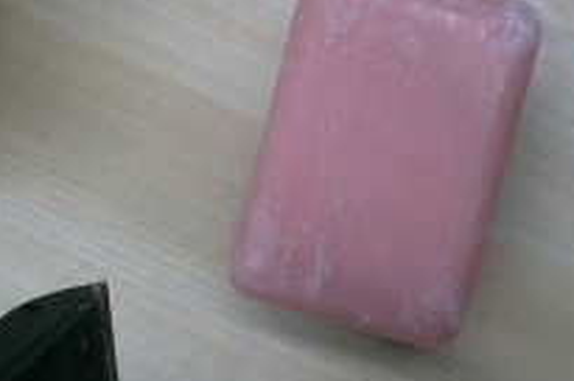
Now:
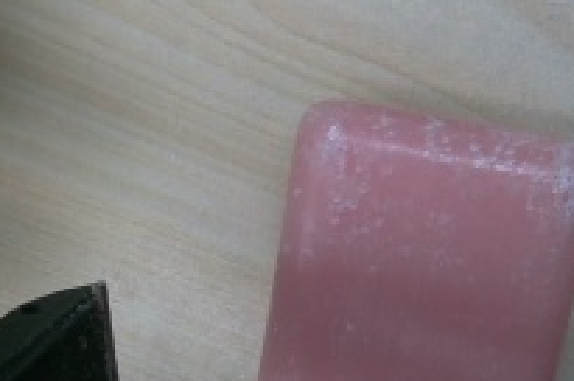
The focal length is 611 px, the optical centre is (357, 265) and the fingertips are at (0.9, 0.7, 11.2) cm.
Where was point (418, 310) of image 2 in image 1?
[391, 117]
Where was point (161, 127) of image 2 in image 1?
out of view
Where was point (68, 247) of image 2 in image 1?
[85, 95]
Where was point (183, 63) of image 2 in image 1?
out of view
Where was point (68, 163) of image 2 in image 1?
[94, 22]
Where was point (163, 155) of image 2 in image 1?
[179, 21]
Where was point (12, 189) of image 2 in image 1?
[39, 40]
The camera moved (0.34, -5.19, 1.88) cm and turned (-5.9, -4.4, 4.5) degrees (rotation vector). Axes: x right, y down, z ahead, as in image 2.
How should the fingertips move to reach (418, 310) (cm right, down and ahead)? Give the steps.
Same point in image 1: (391, 117)
Lens distortion: small
With the camera's turn undone = (391, 117) rotated by (5.9, 4.4, -4.5) degrees = (425, 43)
Parallax in y = 43 - 310 = -267 px
Pixels from centre = 43 - 265 = -222 px
Depth = (focal length × move down - pixels from centre × move ahead) / parallax = (611 × (-5.19) - (-222) × 1.88) / (-267) = (-3171.09 - (-417.36)) / (-267) = -2753.73 / (-267) = 10.3 cm
Right of the camera = (x - centre x) × depth / focal length = (418 - 357) × 10.3 / 611 = 1.0 cm
Down from the camera = (y - centre y) × depth / focal length = (310 - 265) × 10.3 / 611 = 0.8 cm
From the fingertips = (right, down, depth) - fingertips = (1.0, 0.8, 10.3) - (0.9, 0.7, 11.2) = (0.1, 0.1, -0.9) cm
Would the fingertips close on that exact spot? yes
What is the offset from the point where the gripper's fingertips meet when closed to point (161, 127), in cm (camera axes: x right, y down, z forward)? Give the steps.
Same point in image 1: out of view, so can't triangulate
Depth by eye ≈ 13.5 cm
Right of the camera = (x - centre x) × depth / focal length = (161 - 357) × 13.5 / 611 = -4.3 cm
Down from the camera = (y - centre y) × depth / focal length = (127 - 265) × 13.5 / 611 = -3.0 cm
From the fingertips = (right, down, depth) - fingertips = (-4.3, -3.0, 13.5) - (0.9, 0.7, 11.2) = (-5.2, -3.7, 2.3) cm
Would the fingertips close on that exact spot? no
